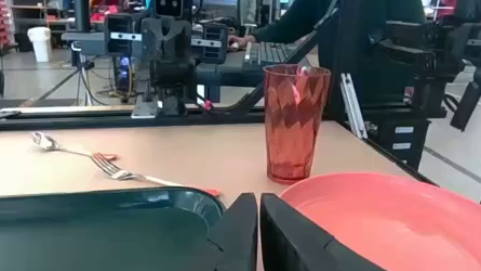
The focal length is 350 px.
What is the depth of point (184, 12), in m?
0.552
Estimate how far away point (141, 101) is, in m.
0.765
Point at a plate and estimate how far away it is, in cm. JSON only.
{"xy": [424, 231], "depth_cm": 39.7}
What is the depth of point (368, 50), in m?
0.755
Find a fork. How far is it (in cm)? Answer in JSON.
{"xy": [117, 173], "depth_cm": 51.7}
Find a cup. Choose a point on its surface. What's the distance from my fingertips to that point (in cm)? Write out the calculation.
Where the fingertips would meet: at (259, 207), depth ≈ 11.0 cm
Cup: at (296, 84), depth ≈ 44.1 cm
Ahead = object depth - fingertip depth = 44.1 - 11.0 = 33.1 cm
Right of the fingertips ≈ 7.8 cm
Down from the fingertips ≈ -9.7 cm
Distance = sqrt(ahead^2 + right^2 + down^2) = sqrt(33.1^2 + 7.8^2 + (-9.7)^2) = 35.4 cm
